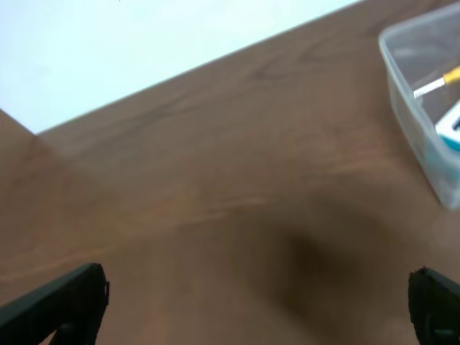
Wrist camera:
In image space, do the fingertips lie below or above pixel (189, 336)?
above
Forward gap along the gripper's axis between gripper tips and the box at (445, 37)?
296 millimeters
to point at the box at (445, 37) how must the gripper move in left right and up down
right: 203 millimeters and up: 56 millimeters
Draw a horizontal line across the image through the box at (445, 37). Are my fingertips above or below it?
below
